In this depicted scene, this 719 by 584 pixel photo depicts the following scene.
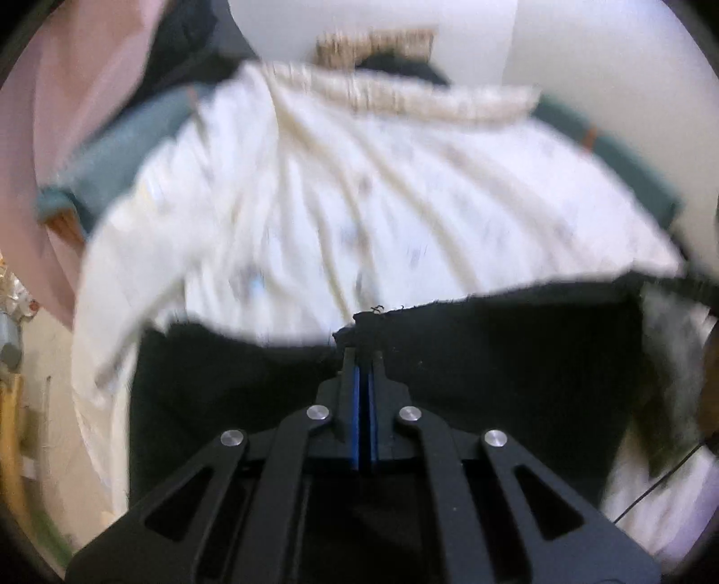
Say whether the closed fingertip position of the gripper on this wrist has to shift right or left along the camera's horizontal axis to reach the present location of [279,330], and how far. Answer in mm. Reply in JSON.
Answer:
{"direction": "left", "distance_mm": 85}

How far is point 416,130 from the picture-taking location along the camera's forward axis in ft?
2.259

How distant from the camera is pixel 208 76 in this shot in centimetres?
49.0

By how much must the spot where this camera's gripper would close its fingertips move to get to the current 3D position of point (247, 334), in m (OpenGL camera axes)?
(-0.119, -0.011, -0.144)

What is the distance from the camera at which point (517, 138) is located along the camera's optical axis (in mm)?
778

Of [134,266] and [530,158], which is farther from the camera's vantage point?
[530,158]

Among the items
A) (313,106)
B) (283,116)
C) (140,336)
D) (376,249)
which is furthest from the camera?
(313,106)

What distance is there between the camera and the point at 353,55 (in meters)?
0.925

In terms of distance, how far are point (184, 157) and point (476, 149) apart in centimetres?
68.6

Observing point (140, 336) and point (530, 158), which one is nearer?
point (140, 336)

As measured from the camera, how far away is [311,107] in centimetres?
66.4

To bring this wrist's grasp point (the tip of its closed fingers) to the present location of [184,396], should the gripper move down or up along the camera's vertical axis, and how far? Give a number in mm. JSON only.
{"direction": "down", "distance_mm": 55}

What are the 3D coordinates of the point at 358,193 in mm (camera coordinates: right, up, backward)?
(-3, 163, -447)

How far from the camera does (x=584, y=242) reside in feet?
1.407

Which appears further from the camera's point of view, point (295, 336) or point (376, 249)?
point (376, 249)

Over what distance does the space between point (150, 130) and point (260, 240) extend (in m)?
0.284

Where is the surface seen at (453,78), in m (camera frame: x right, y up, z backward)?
(0.514, 1.168, -1.133)

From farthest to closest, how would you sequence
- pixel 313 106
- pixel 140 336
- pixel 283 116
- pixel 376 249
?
pixel 313 106 > pixel 283 116 > pixel 376 249 > pixel 140 336

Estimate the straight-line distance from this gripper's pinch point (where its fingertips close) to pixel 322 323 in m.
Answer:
0.170

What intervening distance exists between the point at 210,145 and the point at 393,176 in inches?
13.61

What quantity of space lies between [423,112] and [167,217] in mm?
810

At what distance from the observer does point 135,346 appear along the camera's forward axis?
0.230m

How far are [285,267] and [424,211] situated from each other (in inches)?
9.83

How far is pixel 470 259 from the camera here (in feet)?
1.249

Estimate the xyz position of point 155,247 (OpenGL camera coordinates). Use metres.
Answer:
(-0.242, 0.052, -0.261)

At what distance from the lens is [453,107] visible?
0.755 metres

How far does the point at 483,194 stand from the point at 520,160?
35.4 centimetres
